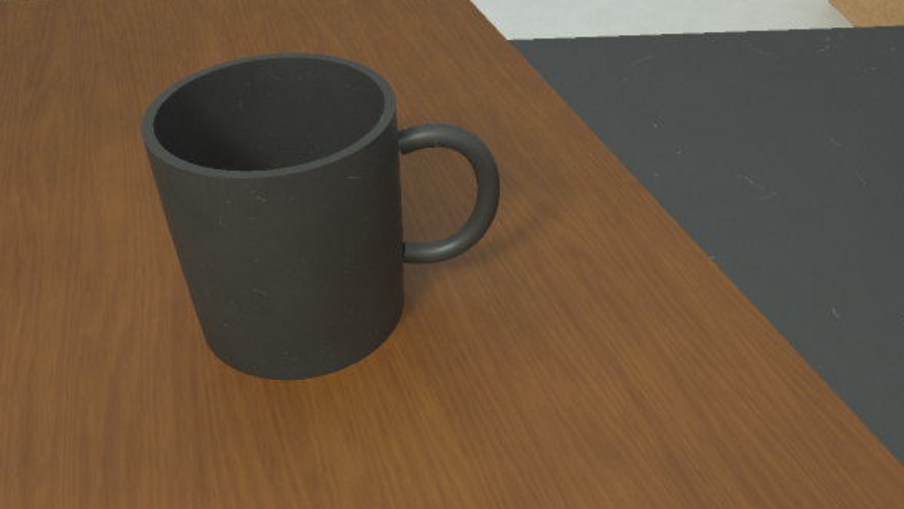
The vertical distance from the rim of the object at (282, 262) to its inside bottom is 10.1 cm.
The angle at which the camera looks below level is 39 deg.
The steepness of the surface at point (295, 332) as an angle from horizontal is 88 deg.
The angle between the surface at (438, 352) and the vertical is 90 deg.
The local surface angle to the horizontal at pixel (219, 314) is 88 deg.
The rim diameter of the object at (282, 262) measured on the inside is 8.7 cm.
